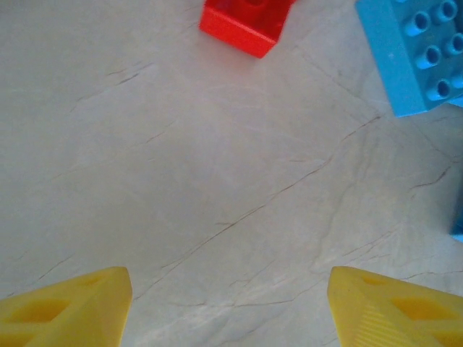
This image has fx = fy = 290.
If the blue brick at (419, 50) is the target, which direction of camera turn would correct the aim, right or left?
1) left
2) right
2
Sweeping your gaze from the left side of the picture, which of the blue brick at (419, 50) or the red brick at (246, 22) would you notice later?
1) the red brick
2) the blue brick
2
